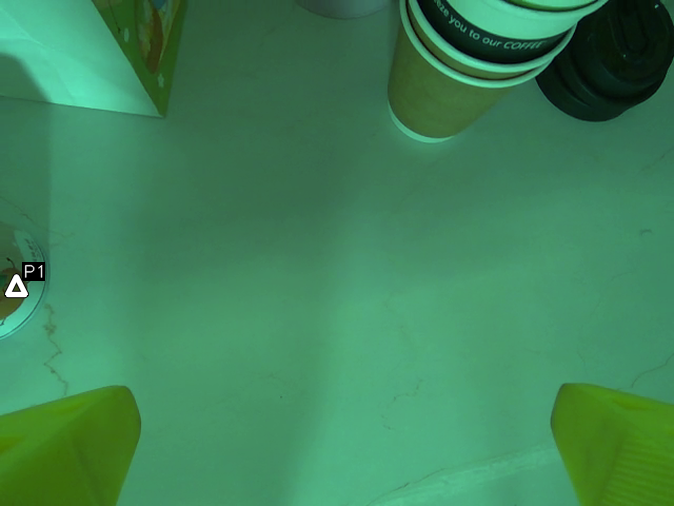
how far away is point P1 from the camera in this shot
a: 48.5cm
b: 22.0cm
b
